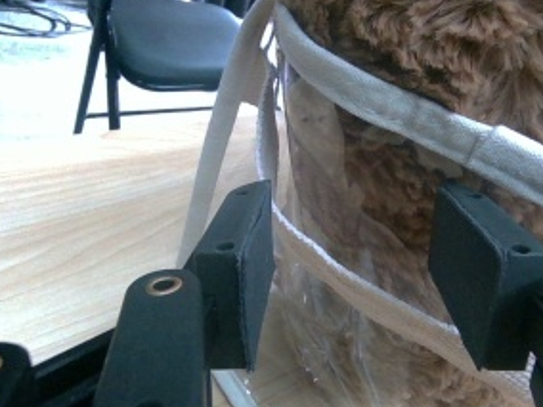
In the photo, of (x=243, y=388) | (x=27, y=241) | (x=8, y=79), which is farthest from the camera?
(x=8, y=79)

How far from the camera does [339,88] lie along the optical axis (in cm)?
11.5

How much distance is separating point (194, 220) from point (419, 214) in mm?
151

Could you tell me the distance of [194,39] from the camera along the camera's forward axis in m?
0.916

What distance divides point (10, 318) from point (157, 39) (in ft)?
2.479

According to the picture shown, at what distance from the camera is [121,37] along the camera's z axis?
2.734 feet

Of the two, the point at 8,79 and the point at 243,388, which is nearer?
the point at 243,388

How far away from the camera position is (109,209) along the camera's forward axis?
31.0 cm

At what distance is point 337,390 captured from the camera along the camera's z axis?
0.732 ft

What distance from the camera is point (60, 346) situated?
23.2 centimetres

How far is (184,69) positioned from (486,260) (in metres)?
0.835

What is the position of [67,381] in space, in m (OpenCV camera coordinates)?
(-0.031, 0.027, 0.066)

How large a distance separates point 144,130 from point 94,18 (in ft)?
1.877

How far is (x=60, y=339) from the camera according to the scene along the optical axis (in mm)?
235

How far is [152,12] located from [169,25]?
0.060 meters

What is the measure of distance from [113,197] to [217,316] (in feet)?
0.867

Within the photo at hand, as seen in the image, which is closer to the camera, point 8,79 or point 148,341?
point 148,341

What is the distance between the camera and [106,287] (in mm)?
264

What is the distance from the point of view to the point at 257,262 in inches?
3.48

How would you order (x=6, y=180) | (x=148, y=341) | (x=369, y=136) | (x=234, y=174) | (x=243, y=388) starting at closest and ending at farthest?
(x=148, y=341)
(x=369, y=136)
(x=243, y=388)
(x=6, y=180)
(x=234, y=174)

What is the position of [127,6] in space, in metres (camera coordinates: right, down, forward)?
(-0.311, -0.431, 0.934)

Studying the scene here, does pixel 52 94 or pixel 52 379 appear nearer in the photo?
pixel 52 379

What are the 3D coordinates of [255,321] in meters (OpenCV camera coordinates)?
(-0.003, 0.024, 0.086)
